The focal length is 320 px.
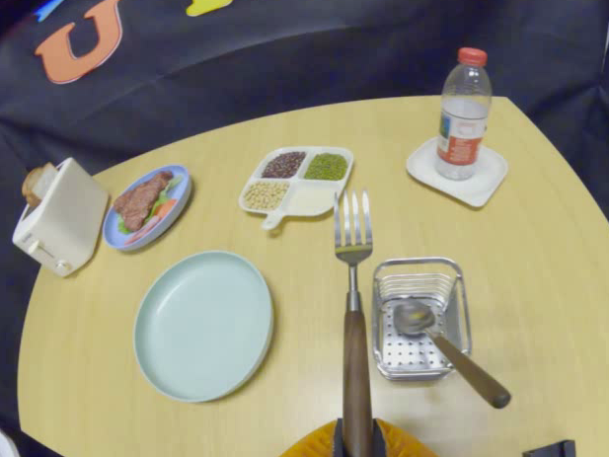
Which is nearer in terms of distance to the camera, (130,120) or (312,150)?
(312,150)

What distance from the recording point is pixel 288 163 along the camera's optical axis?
1.728ft

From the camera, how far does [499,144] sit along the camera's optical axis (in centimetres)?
46.1

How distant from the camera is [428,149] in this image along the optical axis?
47.2 cm

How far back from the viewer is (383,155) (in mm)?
507

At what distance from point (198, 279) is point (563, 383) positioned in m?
0.47

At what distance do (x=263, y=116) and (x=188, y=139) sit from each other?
203mm

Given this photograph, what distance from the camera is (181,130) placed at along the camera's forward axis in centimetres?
79.3

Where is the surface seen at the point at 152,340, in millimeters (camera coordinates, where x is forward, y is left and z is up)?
(367, 213, -155)

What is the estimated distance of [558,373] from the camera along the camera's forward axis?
8.40 inches

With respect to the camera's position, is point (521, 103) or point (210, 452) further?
point (521, 103)

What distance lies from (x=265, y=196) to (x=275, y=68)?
429mm

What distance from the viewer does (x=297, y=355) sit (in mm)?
313

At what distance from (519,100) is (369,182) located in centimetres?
59.7

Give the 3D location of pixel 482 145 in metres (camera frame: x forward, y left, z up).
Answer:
(0.448, -0.277, 0.171)

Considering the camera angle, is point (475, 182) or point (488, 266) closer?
point (488, 266)

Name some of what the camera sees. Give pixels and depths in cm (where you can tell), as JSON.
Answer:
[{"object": "white toaster", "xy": [60, 216]}, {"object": "white coaster", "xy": [478, 187], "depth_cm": 39.7}, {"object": "water bottle", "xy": [463, 116]}, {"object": "fork", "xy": [353, 318]}, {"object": "spoon", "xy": [447, 348], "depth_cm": 17.6}, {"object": "wire cutlery holder", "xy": [399, 351]}]

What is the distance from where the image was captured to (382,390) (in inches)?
10.36
